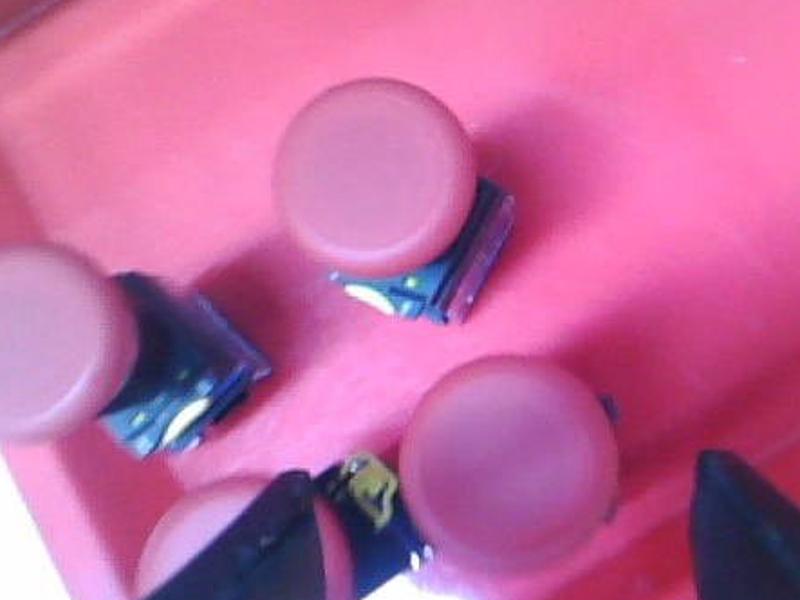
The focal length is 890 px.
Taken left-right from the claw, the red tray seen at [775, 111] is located 7.0 cm to the right.
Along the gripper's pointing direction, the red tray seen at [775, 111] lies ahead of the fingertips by 14.0 cm.
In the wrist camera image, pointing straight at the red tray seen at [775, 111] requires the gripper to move up.
